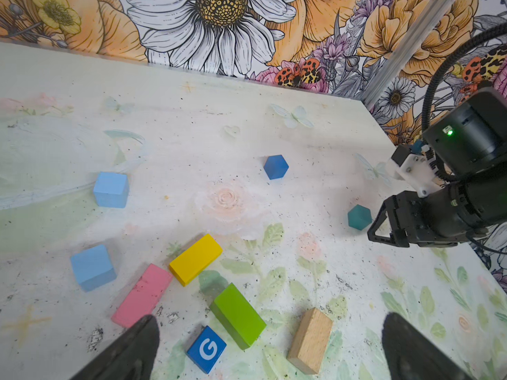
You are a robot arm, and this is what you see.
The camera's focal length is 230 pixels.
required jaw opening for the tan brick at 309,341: 0.039 m
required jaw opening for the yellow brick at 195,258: 0.031 m
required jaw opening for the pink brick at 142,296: 0.030 m
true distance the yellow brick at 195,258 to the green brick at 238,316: 0.084 m
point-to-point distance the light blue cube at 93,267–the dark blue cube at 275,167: 0.286 m
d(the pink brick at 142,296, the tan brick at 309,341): 0.192 m
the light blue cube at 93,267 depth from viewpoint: 0.231 m
